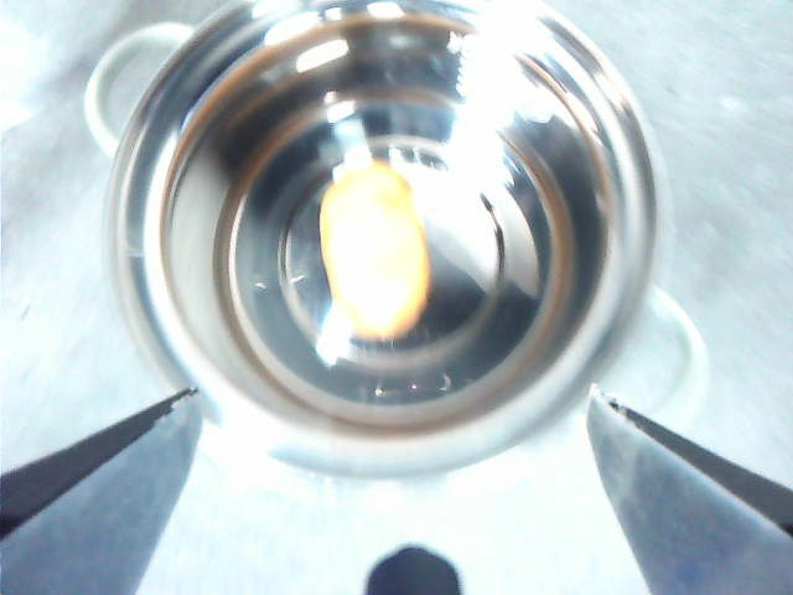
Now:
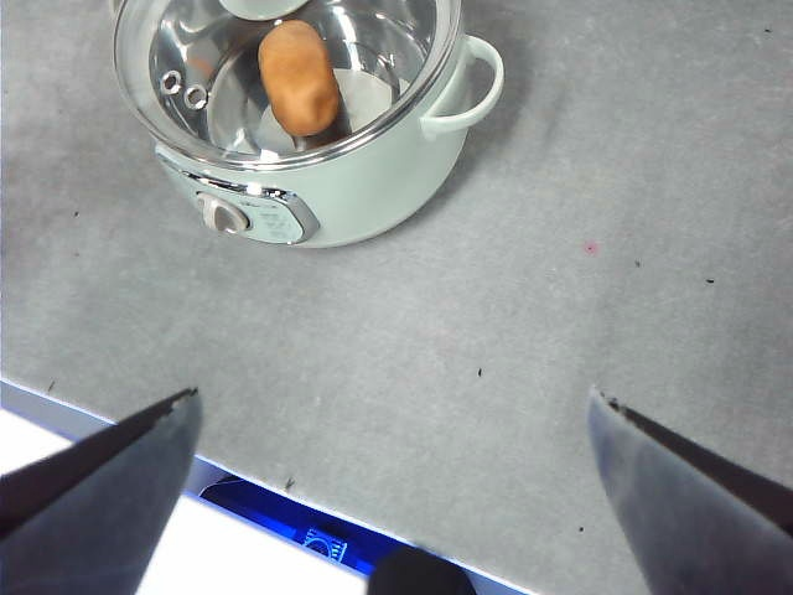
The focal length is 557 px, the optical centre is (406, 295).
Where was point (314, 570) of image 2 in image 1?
out of view
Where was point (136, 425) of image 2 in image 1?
on the gripper
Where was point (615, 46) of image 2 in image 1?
out of view
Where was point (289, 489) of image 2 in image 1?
out of view
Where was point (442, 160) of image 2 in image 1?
hidden
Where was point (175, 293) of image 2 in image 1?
hidden
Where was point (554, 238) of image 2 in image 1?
hidden
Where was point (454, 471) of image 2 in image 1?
out of view
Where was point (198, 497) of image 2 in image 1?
out of view
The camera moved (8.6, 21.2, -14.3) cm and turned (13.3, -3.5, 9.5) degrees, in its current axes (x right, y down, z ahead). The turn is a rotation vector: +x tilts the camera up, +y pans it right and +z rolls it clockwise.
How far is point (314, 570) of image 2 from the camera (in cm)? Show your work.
In image 1: out of view, so can't triangulate
Depth ≈ 39.3 cm
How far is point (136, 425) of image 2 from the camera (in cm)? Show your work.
In image 1: it moves with the camera, so can't triangulate
Depth ≈ 10.4 cm
